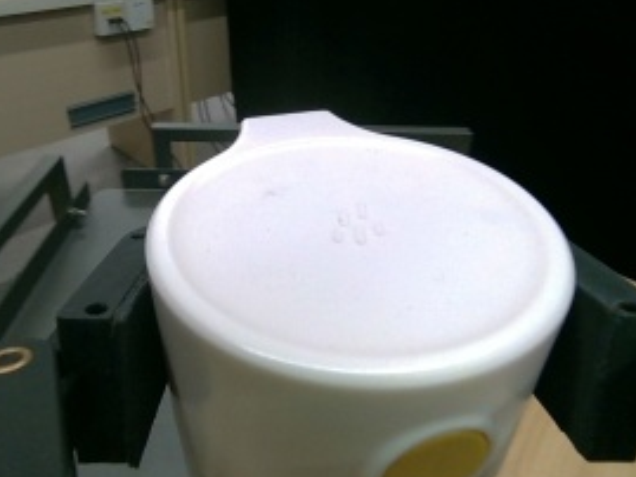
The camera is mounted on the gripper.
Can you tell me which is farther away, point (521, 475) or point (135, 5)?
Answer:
point (135, 5)
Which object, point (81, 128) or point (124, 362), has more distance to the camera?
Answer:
point (81, 128)
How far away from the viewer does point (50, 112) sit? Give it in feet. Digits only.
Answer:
4.2
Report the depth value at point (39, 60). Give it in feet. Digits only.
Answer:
3.9
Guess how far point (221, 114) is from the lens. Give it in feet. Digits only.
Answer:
5.9
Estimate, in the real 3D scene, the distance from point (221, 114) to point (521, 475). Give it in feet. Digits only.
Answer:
5.3
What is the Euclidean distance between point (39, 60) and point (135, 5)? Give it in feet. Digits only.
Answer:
0.9
